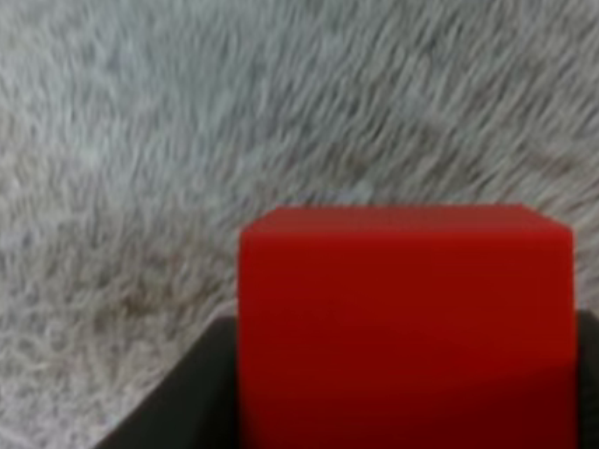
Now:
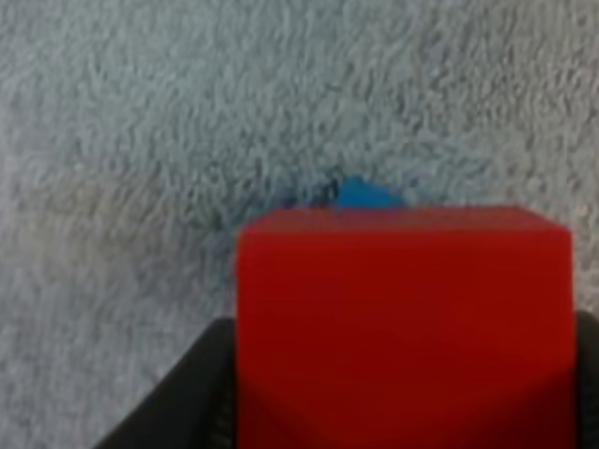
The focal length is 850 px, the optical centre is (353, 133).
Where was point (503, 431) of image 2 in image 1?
on the gripper
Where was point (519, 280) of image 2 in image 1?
on the gripper
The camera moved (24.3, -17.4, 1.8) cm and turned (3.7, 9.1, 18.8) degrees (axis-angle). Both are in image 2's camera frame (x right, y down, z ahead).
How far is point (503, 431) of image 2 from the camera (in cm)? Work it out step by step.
Same point in image 1: it moves with the camera, so can't triangulate
Estimated depth ≈ 9.6 cm
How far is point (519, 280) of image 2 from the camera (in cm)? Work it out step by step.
Same point in image 1: it moves with the camera, so can't triangulate
Estimated depth ≈ 9.6 cm
